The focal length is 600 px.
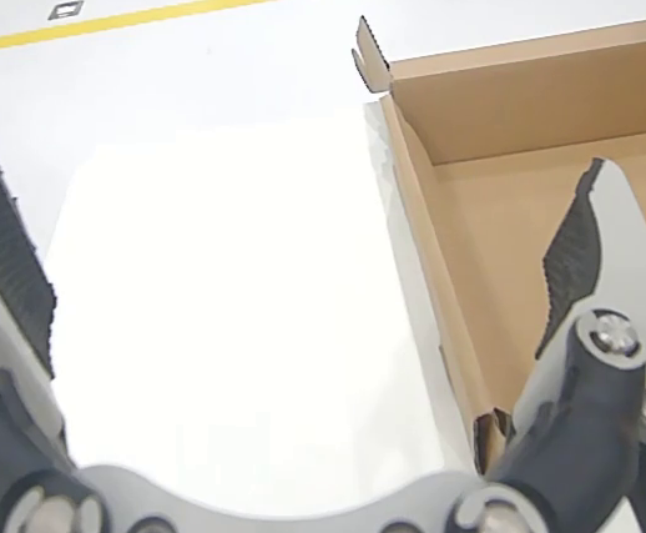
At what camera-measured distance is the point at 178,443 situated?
0.321 meters

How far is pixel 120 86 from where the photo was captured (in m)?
1.705

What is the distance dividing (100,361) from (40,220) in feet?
3.930

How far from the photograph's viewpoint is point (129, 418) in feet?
1.086

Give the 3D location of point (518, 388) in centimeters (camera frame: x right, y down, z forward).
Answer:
(9.5, 5.8, 31.6)

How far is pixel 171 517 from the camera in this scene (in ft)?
0.222

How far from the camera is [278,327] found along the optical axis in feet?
1.172

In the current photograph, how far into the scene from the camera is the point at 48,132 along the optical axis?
1610 millimetres

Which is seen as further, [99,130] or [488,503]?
[99,130]

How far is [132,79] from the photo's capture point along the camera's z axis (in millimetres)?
1721

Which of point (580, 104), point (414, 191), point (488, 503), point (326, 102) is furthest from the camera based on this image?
point (326, 102)

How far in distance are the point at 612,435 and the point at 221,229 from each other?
1.126 ft

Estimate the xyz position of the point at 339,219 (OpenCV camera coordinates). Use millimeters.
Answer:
(11, -31, 400)

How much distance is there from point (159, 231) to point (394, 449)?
20.5 centimetres

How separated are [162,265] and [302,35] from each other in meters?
1.533

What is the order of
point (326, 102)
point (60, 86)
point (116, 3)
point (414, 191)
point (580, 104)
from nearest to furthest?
1. point (414, 191)
2. point (580, 104)
3. point (326, 102)
4. point (60, 86)
5. point (116, 3)

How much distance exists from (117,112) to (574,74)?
4.850 feet

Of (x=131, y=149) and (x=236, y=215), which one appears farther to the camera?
(x=131, y=149)

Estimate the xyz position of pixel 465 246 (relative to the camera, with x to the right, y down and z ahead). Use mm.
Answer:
(86, -13, 374)

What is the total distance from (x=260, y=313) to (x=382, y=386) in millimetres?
81

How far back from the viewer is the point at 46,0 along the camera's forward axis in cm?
211.9

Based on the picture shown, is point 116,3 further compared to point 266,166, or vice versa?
point 116,3

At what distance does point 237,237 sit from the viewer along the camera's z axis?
1.300ft
